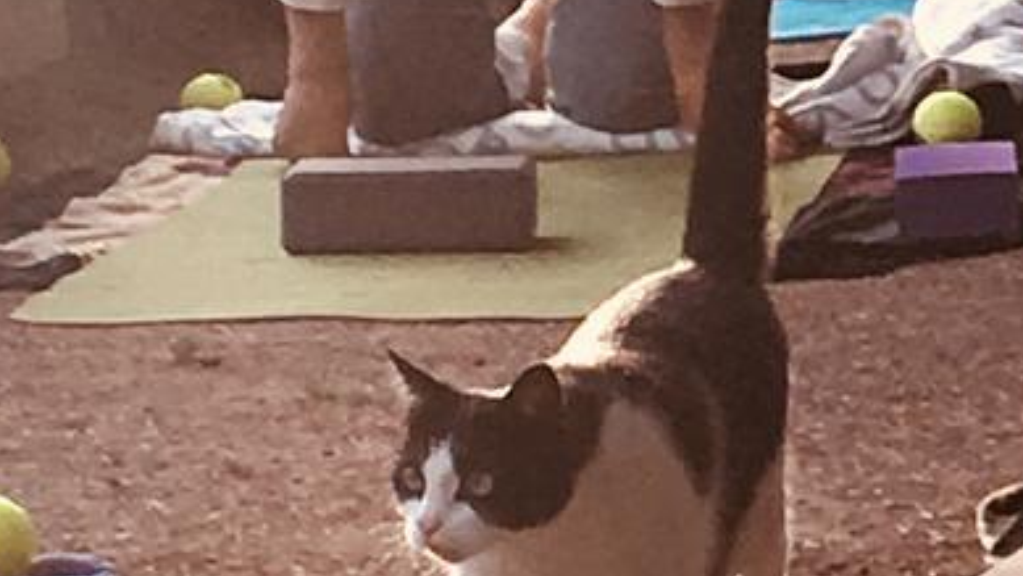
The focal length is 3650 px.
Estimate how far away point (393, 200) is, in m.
5.197
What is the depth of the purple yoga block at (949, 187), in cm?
512.5
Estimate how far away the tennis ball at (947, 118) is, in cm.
569.5
